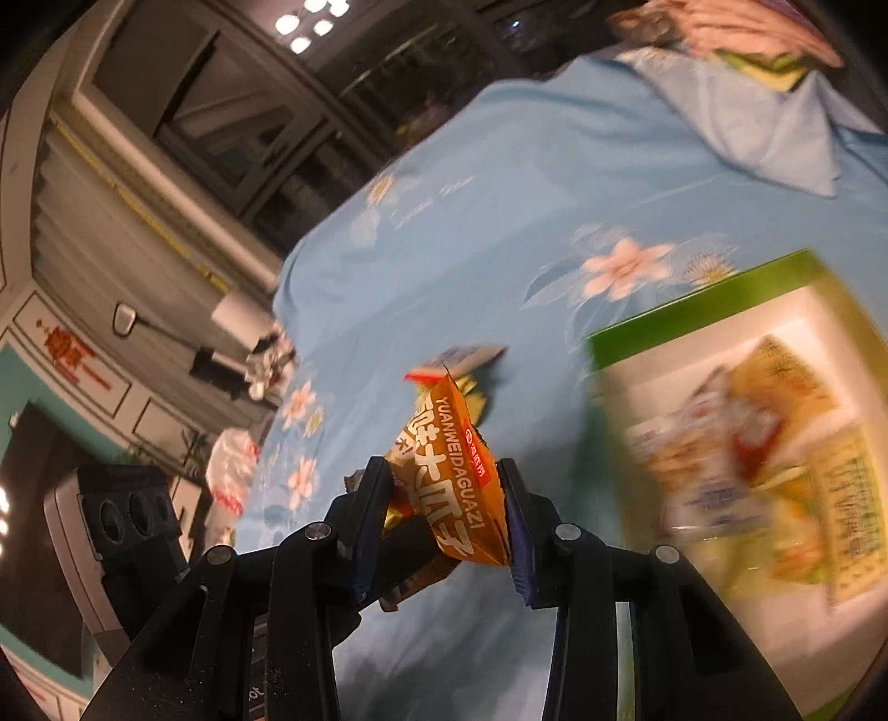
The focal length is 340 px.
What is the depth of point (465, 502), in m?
0.10
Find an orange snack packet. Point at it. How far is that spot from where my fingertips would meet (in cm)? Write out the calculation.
Where the fingertips would meet: pixel (444, 473), depth: about 12.9 cm
Orange snack packet: pixel (439, 459), depth: about 11.2 cm
Ahead = object depth - fingertip depth = 11.2 - 12.9 = -1.7 cm
Right of the fingertips: about -0.2 cm
Down from the fingertips: about -1.0 cm
Total distance = sqrt(ahead^2 + right^2 + down^2) = sqrt((-1.7)^2 + (-0.2)^2 + (-1.0)^2) = 2.0 cm
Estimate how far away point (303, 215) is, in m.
1.24
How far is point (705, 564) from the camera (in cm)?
13.2
